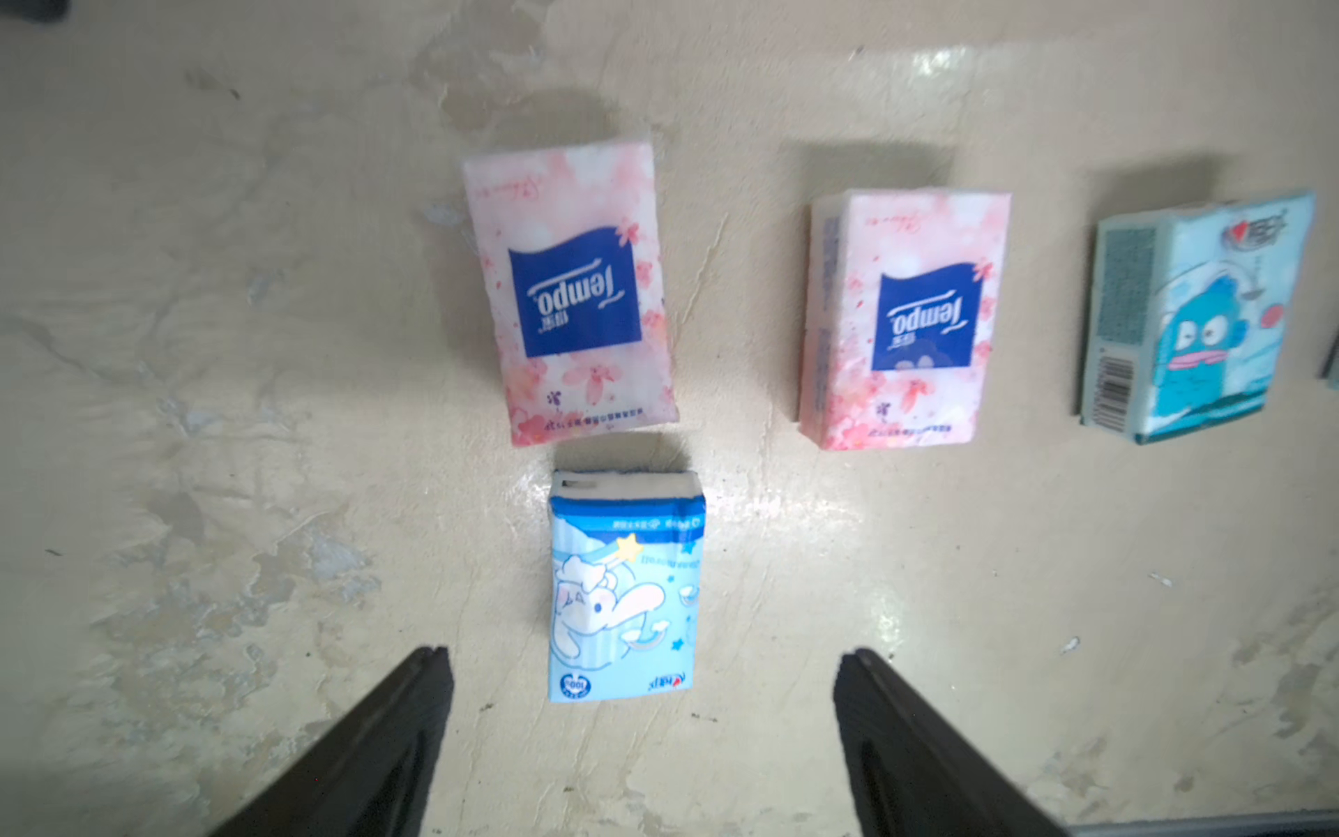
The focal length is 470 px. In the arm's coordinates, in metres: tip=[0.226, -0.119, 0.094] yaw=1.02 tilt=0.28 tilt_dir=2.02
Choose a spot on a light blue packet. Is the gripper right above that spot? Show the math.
Light blue packet: at (624, 586)
Spot straight below the gripper: (623, 537)
Gap right in the image: about 0.001 m
Gap up in the image: about -0.016 m
Image right, in the arm's axes = (cos(yaw), sin(yaw)) = (cos(1.02), sin(1.02)) = (0.523, 0.852)
Image up, in the arm's axes = (-sin(yaw), cos(yaw)) = (-0.852, 0.523)
Move = gap right * image right + gap up * image up = 0.001 * (0.523, 0.852) + (-0.016) * (-0.852, 0.523) = (0.014, -0.008) m
Goal = tip + move = (0.226, -0.119) + (0.014, -0.008) = (0.240, -0.127) m
Distance to move = sqrt(0.014^2 + (-0.008)^2) = 0.016 m
Lined up (within 0.02 m)? 0.016 < 0.02, so yes
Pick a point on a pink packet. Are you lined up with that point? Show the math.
Pink packet: at (575, 290)
Spot straight below the gripper: (623, 537)
Gap right in the image: about -0.011 m
Gap up in the image: about 0.070 m
Image right, in the arm's axes = (cos(yaw), sin(yaw)) = (cos(1.02), sin(1.02)) = (0.523, 0.852)
Image up, in the arm's axes = (-sin(yaw), cos(yaw)) = (-0.852, 0.523)
Move = gap right * image right + gap up * image up = -0.011 * (0.523, 0.852) + 0.070 * (-0.852, 0.523) = (-0.065, 0.027) m
Goal = tip + move = (0.226, -0.119) + (-0.065, 0.027) = (0.161, -0.092) m
Distance to move = sqrt((-0.065)^2 + 0.027^2) = 0.070 m
Lined up (within 0.02 m)? 0.070 >= 0.02, so no
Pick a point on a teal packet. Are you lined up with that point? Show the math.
Teal packet: at (1194, 312)
Spot straight below the gripper: (623, 537)
Gap right in the image: about 0.184 m
Gap up in the image: about 0.061 m
Image right, in the arm's axes = (cos(yaw), sin(yaw)) = (cos(1.02), sin(1.02)) = (0.523, 0.852)
Image up, in the arm's axes = (-sin(yaw), cos(yaw)) = (-0.852, 0.523)
Move = gap right * image right + gap up * image up = 0.184 * (0.523, 0.852) + 0.061 * (-0.852, 0.523) = (0.044, 0.189) m
Goal = tip + move = (0.226, -0.119) + (0.044, 0.189) = (0.270, 0.070) m
Distance to move = sqrt(0.044^2 + 0.189^2) = 0.194 m
Lined up (within 0.02 m)? 0.194 >= 0.02, so no
